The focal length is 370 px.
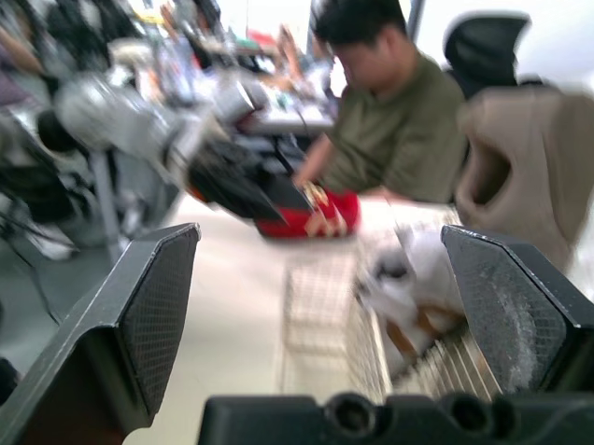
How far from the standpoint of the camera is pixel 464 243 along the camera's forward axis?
9.3cm

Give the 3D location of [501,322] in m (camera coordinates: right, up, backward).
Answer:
(0.043, -0.021, -0.077)

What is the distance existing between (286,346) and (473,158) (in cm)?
28.0

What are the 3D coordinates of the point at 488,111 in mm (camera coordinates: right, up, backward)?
(133, 77, -251)

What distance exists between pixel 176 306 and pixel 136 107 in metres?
0.317

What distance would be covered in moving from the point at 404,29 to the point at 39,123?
79.5cm

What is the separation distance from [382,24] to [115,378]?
0.911m

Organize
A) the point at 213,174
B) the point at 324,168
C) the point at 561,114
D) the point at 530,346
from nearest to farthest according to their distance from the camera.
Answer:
the point at 530,346 → the point at 561,114 → the point at 213,174 → the point at 324,168

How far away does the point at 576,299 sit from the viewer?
6.3 cm

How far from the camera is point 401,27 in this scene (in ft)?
2.768

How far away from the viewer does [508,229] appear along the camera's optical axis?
25.4 centimetres

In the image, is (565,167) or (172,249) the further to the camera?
(565,167)

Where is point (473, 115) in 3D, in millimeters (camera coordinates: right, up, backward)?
(128, 78, -262)

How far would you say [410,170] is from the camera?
0.982 metres

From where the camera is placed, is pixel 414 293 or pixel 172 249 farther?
pixel 414 293

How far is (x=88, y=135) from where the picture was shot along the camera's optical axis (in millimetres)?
363

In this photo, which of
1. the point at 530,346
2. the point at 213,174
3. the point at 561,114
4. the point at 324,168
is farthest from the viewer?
the point at 324,168

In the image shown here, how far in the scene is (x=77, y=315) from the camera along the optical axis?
0.062 metres

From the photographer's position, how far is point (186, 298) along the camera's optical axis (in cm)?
9.2

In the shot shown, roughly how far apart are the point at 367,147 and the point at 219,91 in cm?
82.2

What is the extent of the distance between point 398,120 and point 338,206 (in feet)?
1.654

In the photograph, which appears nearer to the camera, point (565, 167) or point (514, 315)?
point (514, 315)

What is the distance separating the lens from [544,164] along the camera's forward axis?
234 mm
